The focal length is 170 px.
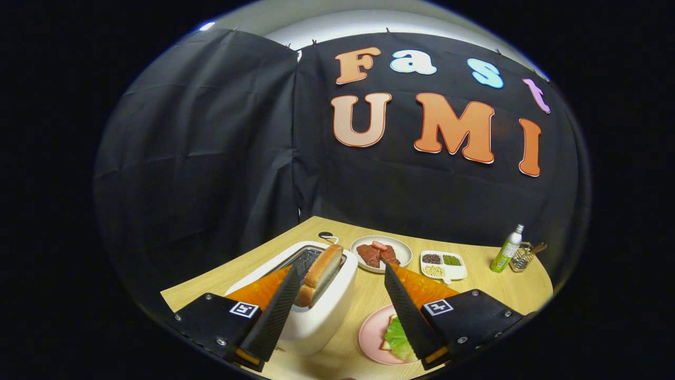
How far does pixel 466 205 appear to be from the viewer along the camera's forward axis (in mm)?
634

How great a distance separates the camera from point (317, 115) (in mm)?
910

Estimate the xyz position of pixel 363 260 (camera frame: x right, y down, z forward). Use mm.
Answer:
(63, 221, 488)

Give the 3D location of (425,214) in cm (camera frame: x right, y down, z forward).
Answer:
(39.0, 9.3, 74.5)

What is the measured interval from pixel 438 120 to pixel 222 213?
109.5cm

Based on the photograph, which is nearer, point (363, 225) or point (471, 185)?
point (471, 185)

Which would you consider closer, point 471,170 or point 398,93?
point 471,170

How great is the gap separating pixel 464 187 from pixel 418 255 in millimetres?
406

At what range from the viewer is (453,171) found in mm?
639

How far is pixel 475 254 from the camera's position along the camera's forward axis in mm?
507

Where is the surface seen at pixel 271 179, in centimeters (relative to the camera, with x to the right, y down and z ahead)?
(-37.6, -10.7, 86.6)

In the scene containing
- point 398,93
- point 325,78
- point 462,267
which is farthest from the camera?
point 325,78

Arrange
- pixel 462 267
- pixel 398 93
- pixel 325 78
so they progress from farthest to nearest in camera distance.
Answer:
pixel 325 78 > pixel 398 93 > pixel 462 267

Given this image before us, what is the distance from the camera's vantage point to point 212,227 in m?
0.624

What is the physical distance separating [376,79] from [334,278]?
970mm

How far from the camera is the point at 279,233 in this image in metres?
0.966

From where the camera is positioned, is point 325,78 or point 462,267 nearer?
point 462,267

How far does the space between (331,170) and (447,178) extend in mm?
608

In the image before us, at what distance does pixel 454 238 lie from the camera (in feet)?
2.252

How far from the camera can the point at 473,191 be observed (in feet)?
1.990

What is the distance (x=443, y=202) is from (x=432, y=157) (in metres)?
0.242

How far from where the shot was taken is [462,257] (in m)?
0.505

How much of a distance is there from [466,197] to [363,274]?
1.925ft
